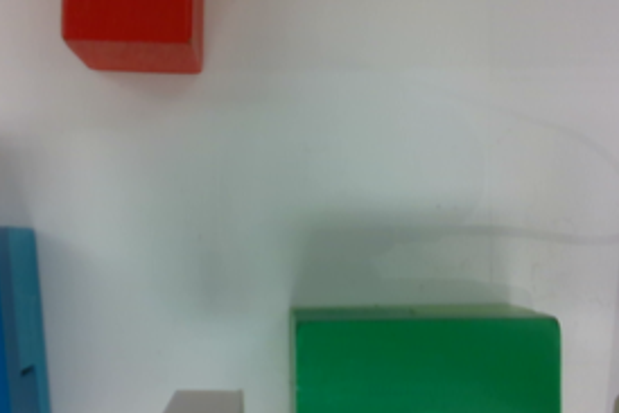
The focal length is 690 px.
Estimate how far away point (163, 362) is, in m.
0.18
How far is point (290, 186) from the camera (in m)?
0.18
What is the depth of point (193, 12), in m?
0.16
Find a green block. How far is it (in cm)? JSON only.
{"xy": [428, 405], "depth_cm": 15.6}
